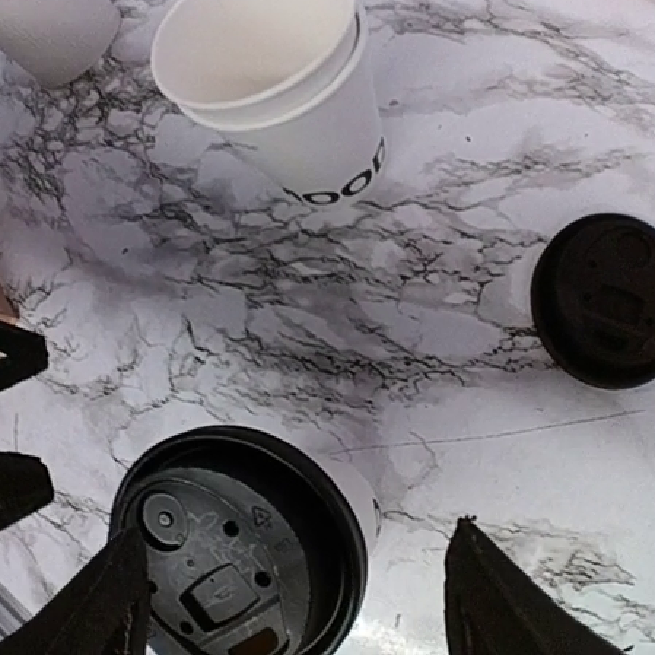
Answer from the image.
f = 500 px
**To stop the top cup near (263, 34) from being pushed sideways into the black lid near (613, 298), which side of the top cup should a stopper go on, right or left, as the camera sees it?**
Right

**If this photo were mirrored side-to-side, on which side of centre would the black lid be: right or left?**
Left

